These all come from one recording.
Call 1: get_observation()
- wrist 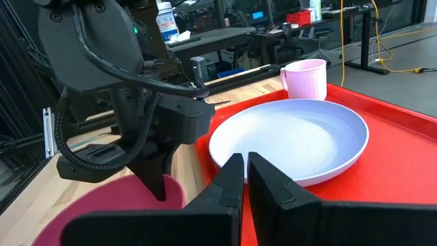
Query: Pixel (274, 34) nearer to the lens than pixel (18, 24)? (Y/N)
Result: N
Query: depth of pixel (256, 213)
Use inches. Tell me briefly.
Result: About 3.2 in.
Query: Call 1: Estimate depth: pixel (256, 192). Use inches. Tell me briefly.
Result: Roughly 3.2 in.
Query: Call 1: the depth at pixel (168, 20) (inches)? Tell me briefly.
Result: I'd estimate 51.9 in.
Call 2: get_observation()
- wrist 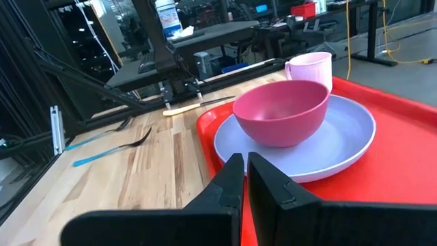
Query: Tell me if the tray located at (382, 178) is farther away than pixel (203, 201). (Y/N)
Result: Y
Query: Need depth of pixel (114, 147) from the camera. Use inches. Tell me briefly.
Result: It's 22.2 in away.
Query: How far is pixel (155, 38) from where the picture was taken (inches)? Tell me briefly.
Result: Roughly 24.8 in from the viewpoint.
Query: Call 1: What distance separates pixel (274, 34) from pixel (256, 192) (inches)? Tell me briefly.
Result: Best guess: 110.1 in.
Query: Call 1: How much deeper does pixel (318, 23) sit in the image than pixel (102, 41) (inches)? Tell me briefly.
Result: Looks like 98.9 in.
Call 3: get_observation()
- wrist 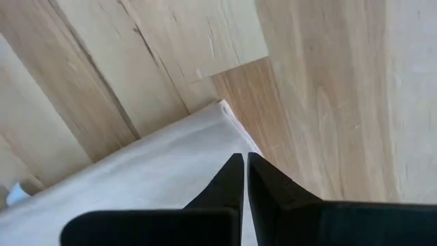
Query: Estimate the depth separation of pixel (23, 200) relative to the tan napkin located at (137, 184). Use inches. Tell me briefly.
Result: 0.9 in behind.
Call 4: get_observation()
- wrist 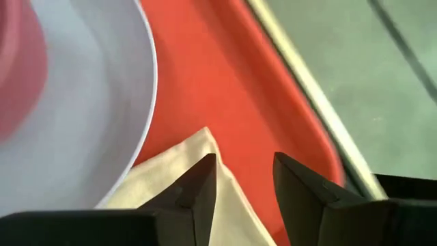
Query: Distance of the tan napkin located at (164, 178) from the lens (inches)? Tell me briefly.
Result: Around 6.8 in.
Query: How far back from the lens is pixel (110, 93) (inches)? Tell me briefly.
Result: It's 7.1 in away.
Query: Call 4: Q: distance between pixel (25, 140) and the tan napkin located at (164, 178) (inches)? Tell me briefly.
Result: Around 4.2 in.
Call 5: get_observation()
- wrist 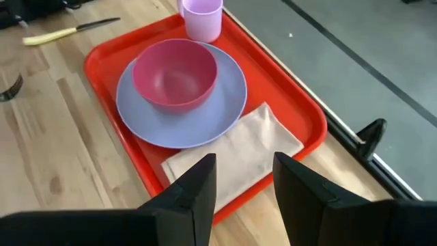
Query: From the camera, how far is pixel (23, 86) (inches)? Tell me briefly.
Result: The camera is 18.2 in from pixel (23, 86).
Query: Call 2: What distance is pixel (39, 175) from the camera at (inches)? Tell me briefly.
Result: It's roughly 20.7 in from the lens.
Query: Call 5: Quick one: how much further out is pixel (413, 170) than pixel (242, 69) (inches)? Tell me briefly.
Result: Pixel (413, 170) sits 33.1 in further back.
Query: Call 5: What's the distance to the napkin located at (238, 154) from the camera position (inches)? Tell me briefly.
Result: Looks like 16.1 in.
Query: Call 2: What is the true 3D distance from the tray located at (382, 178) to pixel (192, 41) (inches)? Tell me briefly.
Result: About 39.0 in, straight-line.
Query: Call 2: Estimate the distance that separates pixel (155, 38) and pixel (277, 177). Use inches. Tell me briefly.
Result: Estimated: 25.5 in.
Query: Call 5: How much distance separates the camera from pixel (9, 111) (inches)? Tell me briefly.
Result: Its depth is about 17.0 in.
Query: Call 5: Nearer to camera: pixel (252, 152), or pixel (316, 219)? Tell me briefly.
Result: Pixel (316, 219), I think.
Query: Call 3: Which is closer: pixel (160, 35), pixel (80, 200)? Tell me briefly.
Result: That would be pixel (160, 35).
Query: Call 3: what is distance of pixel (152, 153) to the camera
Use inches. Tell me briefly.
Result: Approximately 5.0 in.
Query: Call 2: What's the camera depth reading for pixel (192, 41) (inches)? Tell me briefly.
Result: I'd say 42.3 in.
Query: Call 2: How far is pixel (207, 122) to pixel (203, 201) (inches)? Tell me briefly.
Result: Looks like 18.4 in.
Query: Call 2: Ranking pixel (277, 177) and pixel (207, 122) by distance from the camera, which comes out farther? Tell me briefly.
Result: It's pixel (207, 122).
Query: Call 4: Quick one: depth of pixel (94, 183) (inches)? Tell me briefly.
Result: About 6.3 in.
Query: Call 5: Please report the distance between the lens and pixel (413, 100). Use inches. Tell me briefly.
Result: I'd say 62.9 in.
